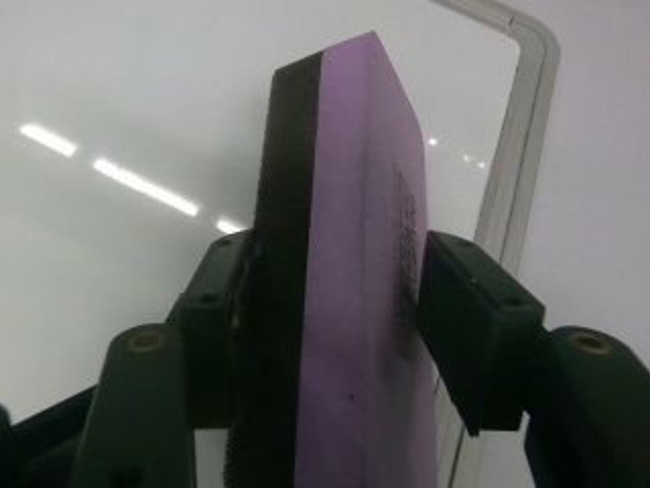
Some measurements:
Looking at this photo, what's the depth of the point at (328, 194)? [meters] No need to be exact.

~0.08m

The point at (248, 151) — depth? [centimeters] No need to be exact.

~15cm

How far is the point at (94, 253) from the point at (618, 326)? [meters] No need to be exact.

~0.18m

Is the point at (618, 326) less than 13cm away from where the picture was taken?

Nope

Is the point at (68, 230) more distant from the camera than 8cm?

Yep

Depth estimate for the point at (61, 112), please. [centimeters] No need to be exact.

~14cm

